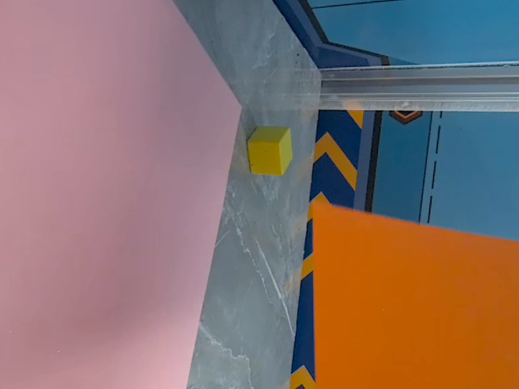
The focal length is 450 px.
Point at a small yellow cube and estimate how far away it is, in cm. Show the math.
Pixel: (272, 140)
Edge pixels: (269, 126), (269, 174)
Size in the image = 174 − 126 = 48 px
Real size ≈ 3.8 cm
Depth = focal length × real size / size in the image = 450 × 3.8 / 48 = 35.6 cm
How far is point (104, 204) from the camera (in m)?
0.220
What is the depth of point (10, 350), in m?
0.178
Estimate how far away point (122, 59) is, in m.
0.219
